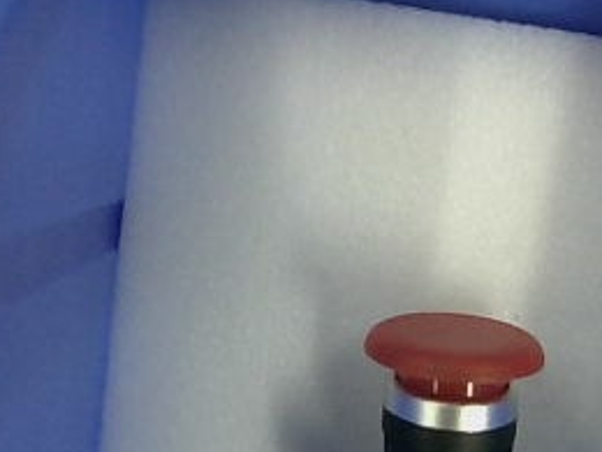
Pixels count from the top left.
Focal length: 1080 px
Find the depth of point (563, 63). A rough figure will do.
Approx. 10 inches.
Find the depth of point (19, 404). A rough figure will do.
Approx. 8 inches.
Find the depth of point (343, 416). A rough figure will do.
Approx. 10 inches.
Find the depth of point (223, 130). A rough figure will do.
Approx. 10 inches.
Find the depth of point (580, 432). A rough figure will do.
Approx. 10 inches.
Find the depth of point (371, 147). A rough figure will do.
Approx. 10 inches.
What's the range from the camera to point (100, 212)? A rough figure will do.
Approx. 9 inches.
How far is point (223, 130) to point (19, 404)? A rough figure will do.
Approx. 3 inches.
